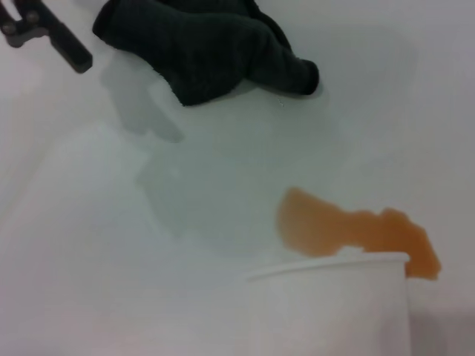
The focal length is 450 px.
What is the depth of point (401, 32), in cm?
29.2
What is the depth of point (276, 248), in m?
0.245
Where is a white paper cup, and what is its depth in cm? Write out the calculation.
Location: (340, 305)
Endpoints: (250, 306), (406, 304)
Apparent size = sqrt((406 - 250)^2 + (306 - 304)^2) = 156 px
Actual size: about 7.9 cm
Distance from the camera = focal length * actual size / apparent size = 450 * 7.9 / 156 = 22.8 cm
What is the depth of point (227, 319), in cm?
23.2
